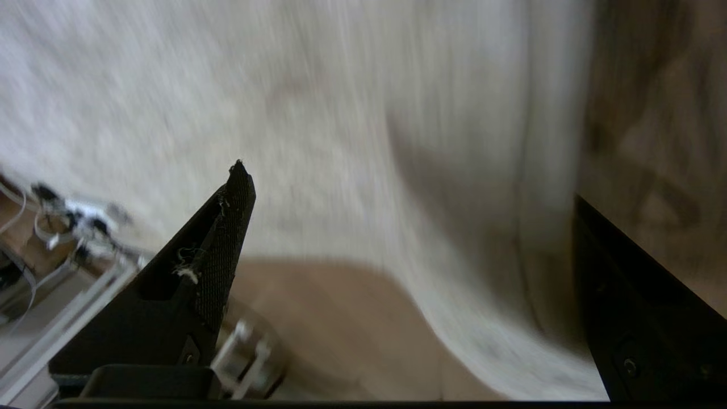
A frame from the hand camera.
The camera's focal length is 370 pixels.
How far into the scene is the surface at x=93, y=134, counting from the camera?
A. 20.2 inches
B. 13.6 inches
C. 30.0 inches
A
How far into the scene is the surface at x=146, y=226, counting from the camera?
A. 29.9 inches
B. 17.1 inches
A
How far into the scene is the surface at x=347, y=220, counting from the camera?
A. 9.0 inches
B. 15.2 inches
B
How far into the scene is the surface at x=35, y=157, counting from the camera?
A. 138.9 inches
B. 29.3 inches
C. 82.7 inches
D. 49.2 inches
B
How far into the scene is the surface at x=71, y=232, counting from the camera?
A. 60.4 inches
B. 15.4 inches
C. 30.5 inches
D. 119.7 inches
C
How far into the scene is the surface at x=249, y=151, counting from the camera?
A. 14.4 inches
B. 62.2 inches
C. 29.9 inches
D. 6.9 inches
A
